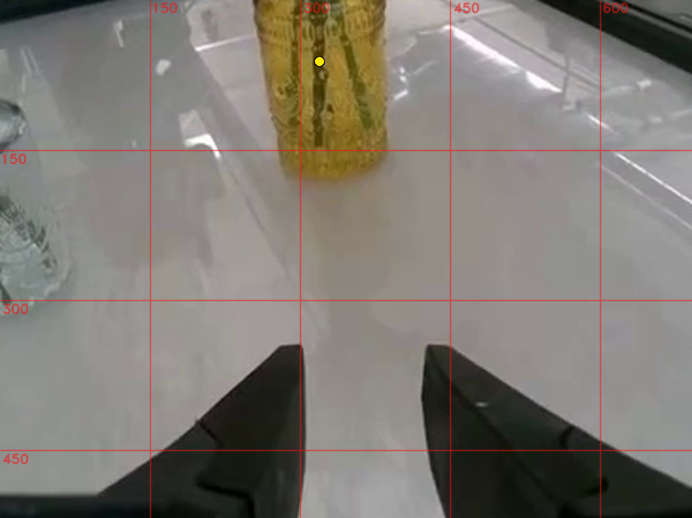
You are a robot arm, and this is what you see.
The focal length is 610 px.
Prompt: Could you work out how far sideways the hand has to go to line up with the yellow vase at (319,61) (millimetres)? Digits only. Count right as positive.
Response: -5

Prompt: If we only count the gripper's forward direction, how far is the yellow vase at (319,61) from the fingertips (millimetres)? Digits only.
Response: 214

